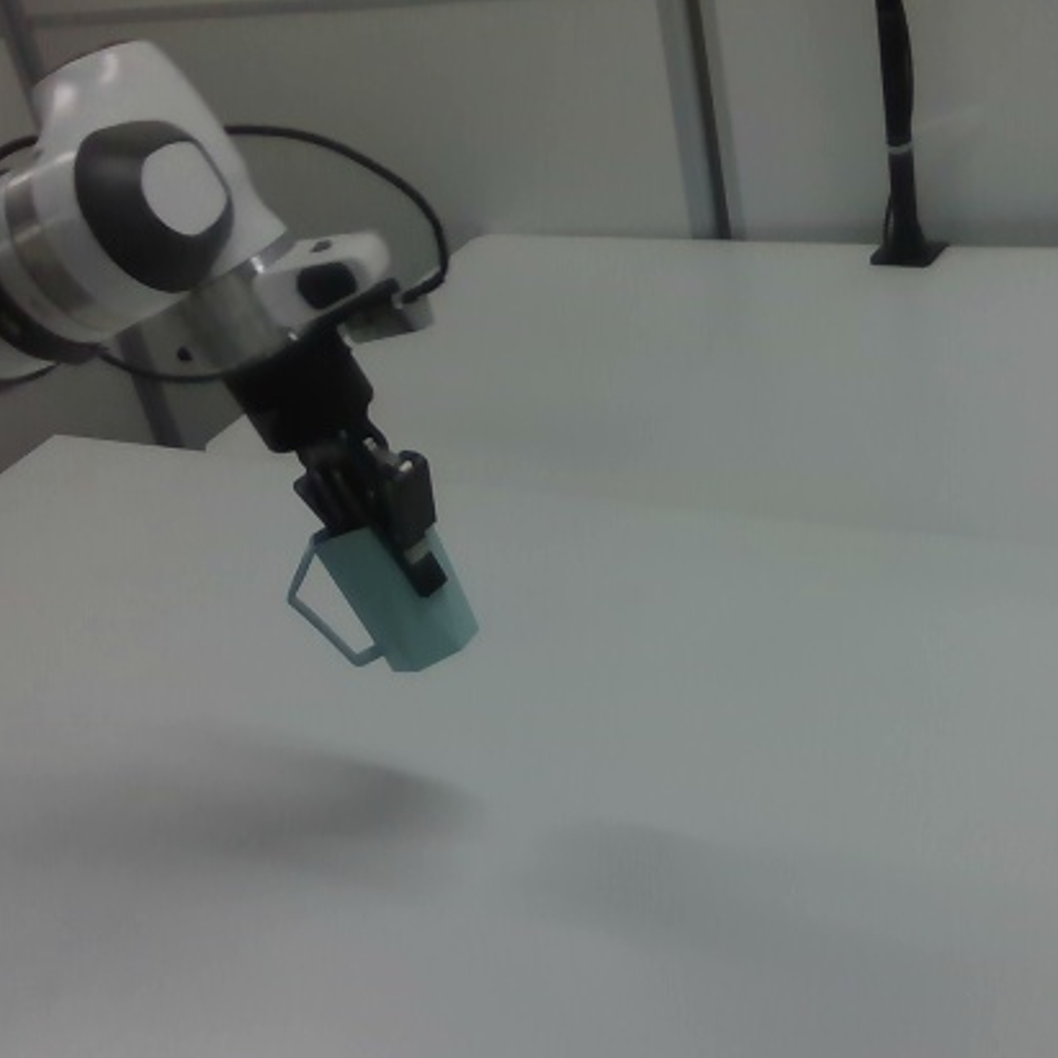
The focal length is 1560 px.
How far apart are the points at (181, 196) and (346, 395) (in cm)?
16.2
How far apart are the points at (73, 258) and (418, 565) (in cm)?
29.4
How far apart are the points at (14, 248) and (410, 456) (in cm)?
24.7
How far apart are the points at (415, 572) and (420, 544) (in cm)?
1.9
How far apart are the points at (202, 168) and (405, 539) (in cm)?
25.7
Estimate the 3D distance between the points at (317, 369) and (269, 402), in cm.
3.5
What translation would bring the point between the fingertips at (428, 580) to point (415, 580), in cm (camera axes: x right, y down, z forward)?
-0.6, 0.0, -1.3
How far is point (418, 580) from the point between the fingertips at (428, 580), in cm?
1.6
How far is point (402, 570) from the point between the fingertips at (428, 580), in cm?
1.8
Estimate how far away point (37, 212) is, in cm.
79.0
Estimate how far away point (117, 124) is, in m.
0.824
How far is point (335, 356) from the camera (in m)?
0.939
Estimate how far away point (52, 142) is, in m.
0.817
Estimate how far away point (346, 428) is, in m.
0.941
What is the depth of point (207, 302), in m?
0.894
